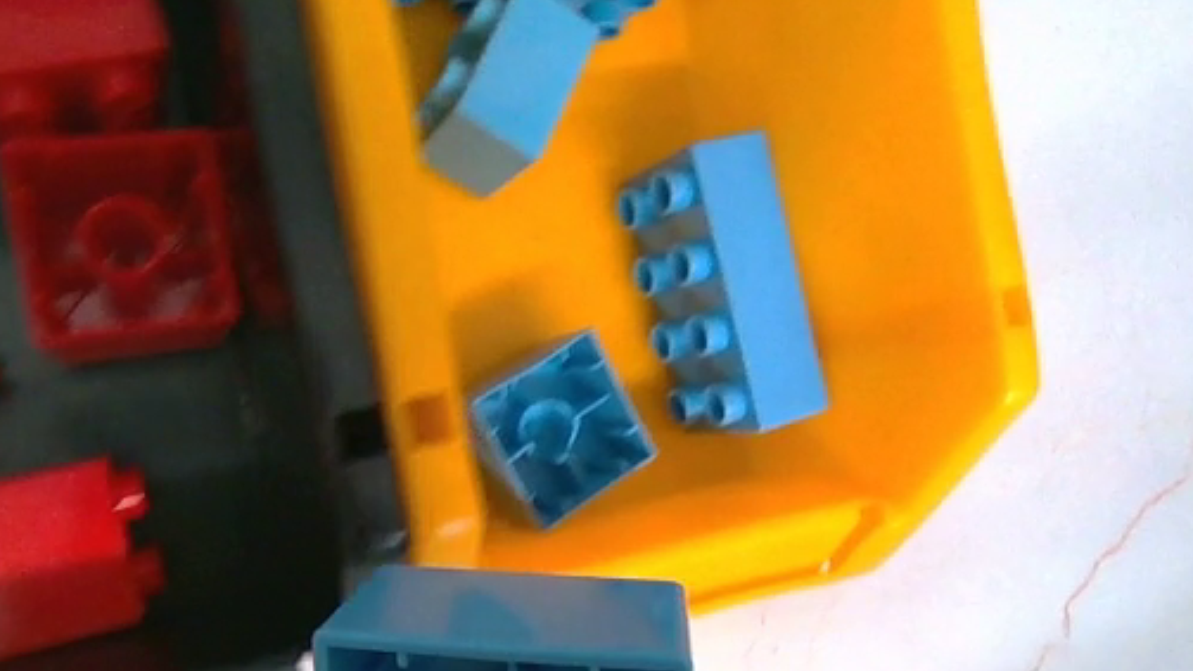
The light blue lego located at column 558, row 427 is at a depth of 20.6 centimeters.
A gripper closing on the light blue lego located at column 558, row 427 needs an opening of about 3.4 centimeters.
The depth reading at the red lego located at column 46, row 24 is 14.1 centimeters.
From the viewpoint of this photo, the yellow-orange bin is 19.1 centimeters away.
